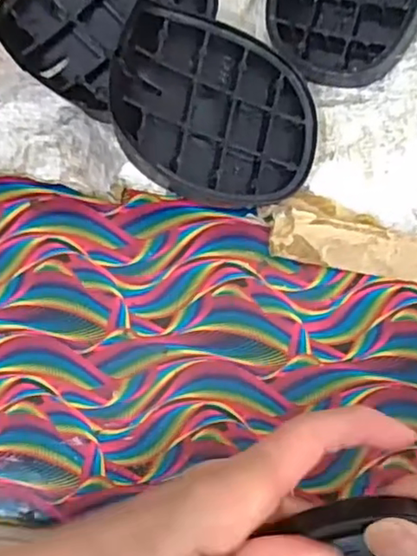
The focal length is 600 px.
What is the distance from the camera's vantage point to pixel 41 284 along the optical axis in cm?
34.2

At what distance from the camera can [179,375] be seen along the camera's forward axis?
1.059ft

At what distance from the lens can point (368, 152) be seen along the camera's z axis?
1.177ft

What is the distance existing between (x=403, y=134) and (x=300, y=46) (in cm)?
8.0

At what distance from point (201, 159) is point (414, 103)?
0.130 meters

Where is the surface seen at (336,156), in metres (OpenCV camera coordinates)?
(0.075, -0.069, 0.361)

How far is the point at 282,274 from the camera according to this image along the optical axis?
340 mm

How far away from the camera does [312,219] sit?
33.7 cm

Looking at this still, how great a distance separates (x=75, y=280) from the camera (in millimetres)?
343

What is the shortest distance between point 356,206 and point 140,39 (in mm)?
145

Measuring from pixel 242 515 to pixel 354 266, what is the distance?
182 millimetres

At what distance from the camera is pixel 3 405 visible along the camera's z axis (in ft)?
1.047

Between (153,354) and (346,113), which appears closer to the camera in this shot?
(153,354)

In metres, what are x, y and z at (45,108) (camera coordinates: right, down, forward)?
(-0.091, -0.093, 0.359)

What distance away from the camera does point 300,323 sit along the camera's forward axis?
1.086 ft

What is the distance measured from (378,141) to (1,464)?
0.276 meters

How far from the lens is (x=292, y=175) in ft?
1.124

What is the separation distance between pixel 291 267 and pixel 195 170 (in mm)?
75

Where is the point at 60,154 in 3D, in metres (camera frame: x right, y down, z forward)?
(-0.081, -0.065, 0.344)
